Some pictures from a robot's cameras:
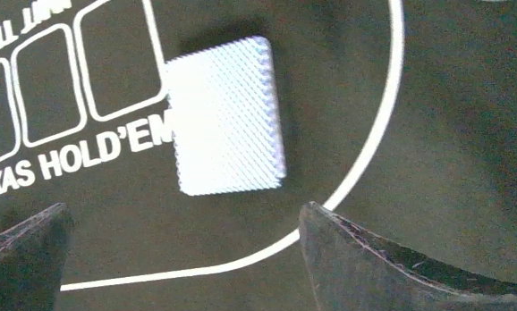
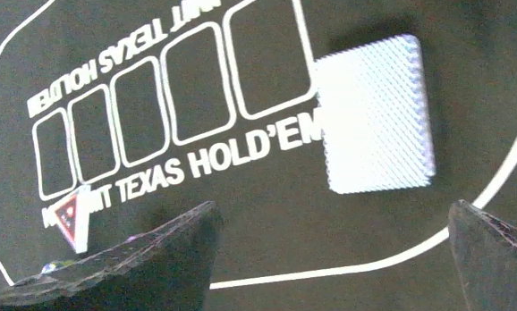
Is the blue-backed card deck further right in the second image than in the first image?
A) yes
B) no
A) yes

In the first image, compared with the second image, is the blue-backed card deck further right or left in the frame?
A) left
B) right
A) left

